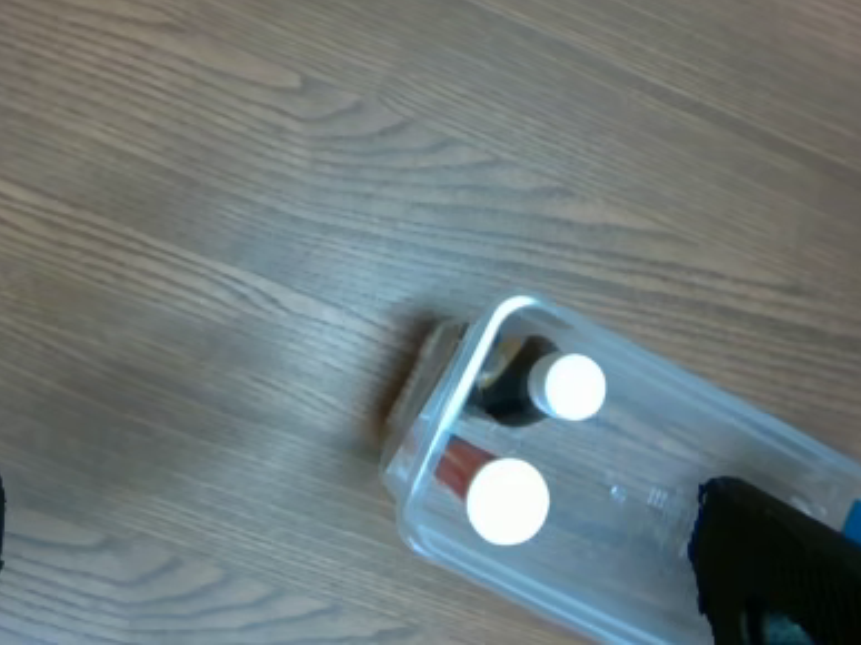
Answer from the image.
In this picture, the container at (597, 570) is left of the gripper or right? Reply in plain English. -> Compared with the jaws, the container at (597, 570) is off to the right.
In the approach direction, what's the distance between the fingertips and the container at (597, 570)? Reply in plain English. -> Depth-wise, along the approach, the container at (597, 570) lies in front of the fingers by 9.4 inches.
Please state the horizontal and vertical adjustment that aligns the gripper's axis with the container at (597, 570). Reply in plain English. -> To center the container at (597, 570) on the tool axis, the gripper moves 6.1 inches to the right and 11.9 inches down.
